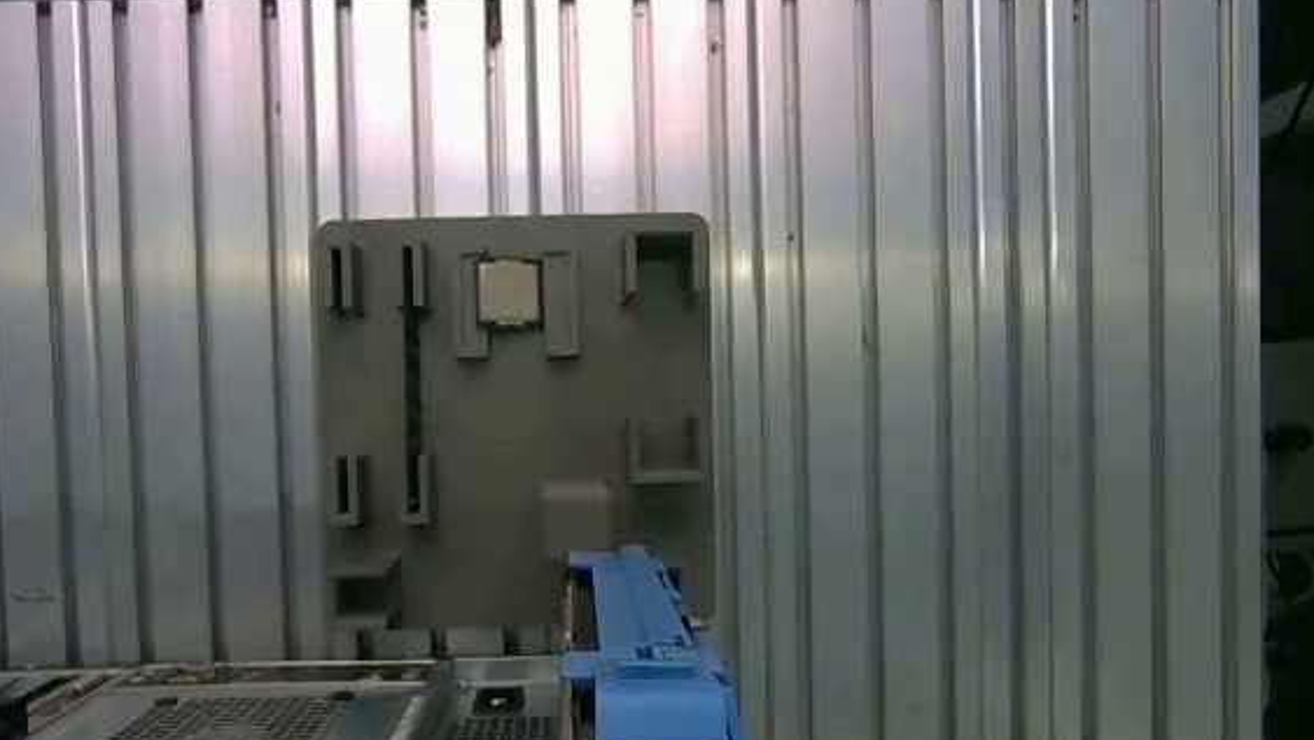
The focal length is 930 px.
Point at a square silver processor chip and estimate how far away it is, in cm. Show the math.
Position in the image: (507, 283)
Endpoints: (508, 260), (508, 325)
Size in the image = 325 - 260 = 65 px
True size ≈ 3.4 cm
Depth = focal length × true size / size in the image = 930 × 3.4 / 65 = 48.6 cm
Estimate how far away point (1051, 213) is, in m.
0.502
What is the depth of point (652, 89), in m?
0.496
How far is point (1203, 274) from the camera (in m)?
0.502
